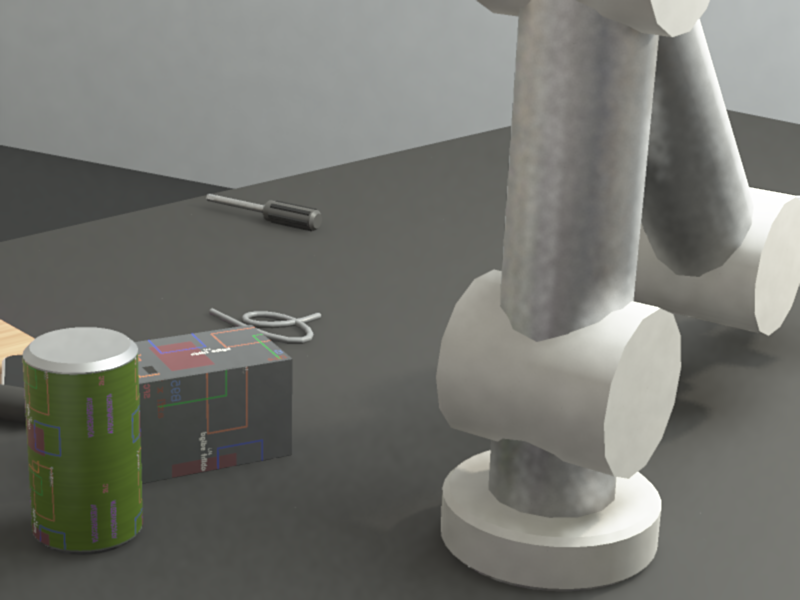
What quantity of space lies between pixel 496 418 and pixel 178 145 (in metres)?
3.22

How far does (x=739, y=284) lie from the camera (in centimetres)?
106.4

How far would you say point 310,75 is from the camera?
12.293 feet

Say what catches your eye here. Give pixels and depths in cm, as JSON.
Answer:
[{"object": "box", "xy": [212, 402], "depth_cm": 100.4}]

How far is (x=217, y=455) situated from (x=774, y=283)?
0.41 meters

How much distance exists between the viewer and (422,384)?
1.17m

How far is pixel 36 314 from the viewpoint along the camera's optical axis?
128.9 centimetres

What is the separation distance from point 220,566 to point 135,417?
0.10 meters

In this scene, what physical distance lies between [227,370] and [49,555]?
6.68 inches

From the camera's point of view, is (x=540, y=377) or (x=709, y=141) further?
(x=709, y=141)

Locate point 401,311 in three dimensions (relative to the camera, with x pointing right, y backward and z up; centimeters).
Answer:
(0.1, -132.3, -1.0)

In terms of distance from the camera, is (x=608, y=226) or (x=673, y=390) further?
(x=673, y=390)

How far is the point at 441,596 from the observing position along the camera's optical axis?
877mm

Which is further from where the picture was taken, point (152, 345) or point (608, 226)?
point (152, 345)

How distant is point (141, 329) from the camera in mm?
1263

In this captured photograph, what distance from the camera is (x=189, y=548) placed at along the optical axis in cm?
92.1

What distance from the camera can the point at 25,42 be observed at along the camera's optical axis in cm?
416.0

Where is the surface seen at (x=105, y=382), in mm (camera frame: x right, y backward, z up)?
(-167, -875, -47)
